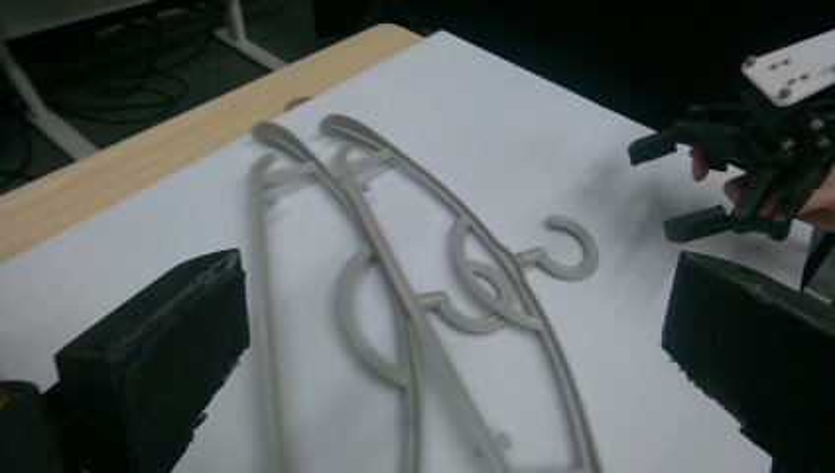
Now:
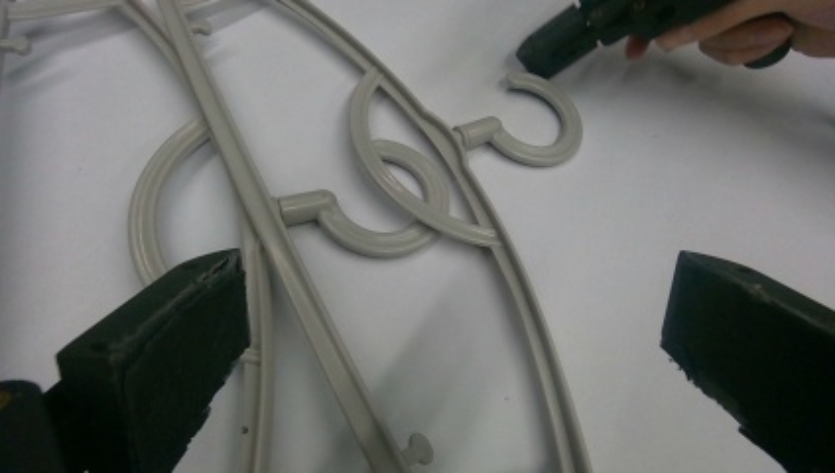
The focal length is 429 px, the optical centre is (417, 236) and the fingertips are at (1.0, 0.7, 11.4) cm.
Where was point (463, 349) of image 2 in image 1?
[525, 391]
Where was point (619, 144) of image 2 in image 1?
[625, 266]
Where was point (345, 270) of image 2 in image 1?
[455, 340]
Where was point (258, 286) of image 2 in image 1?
[411, 346]
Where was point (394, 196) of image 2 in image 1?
[481, 295]
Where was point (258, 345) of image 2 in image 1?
[414, 380]
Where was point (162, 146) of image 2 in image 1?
[349, 260]
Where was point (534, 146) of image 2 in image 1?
[567, 266]
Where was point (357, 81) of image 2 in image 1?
[455, 222]
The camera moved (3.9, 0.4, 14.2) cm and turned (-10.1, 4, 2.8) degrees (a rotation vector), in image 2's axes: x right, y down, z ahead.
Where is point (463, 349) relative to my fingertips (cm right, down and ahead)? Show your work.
In image 1: (525, 391)
Lens distortion: small
Corrected for the turn = (525, 391) rotated by (10.1, -4, -2.8) degrees = (495, 304)
Shift in y = 304 − 349 = -45 px
Pixels from centre = 304 − 236 = 68 px
Depth = (focal length × move down − pixels from centre × move ahead) ÷ shift = (429 × 0.4 − 68 × 14.2) ÷ (-45) = (171.6 − 965.6) ÷ (-45) = -794 ÷ (-45) = 17.6 cm
Right of the camera = (x − centre x) × depth ÷ focal length = (463 − 417) × 17.6 ÷ 429 = 1.9 cm
Down from the camera = (y − centre y) × depth ÷ focal length = (349 − 236) × 17.6 ÷ 429 = 4.6 cm
Offset = (right, down, depth) − fingertips = (1.9, 4.6, 17.6) − (1.0, 0.7, 11.4) = (0.9, 3.9, 6.2) cm
Between the fingers? no
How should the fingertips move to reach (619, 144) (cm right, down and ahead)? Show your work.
In image 1: (625, 266)
Lens distortion: small
Corrected for the turn = (625, 266) rotated by (10.1, -4, -2.8) degrees = (589, 181)
Shift in y = 181 − 144 = 37 px
Pixels from centre = 181 − 236 = -55 px
Depth = (focal length × move down − pixels from centre × move ahead) ÷ shift = (429 × 0.4 − (-55) × 14.2) ÷ 37 = (171.6 − (-781)) ÷ 37 = 952.6 ÷ 37 = 25.7 cm
Right of the camera = (x − centre x) × depth ÷ focal length = (619 − 417) × 25.7 ÷ 429 = 12.1 cm
Down from the camera = (y − centre y) × depth ÷ focal length = (144 − 236) × 25.7 ÷ 429 = -5.5 cm
Offset = (right, down, depth) − fingertips = (12.1, -5.5, 25.7) − (1.0, 0.7, 11.4) = (11.1, -6.2, 14.3) cm
Between the fingers? no
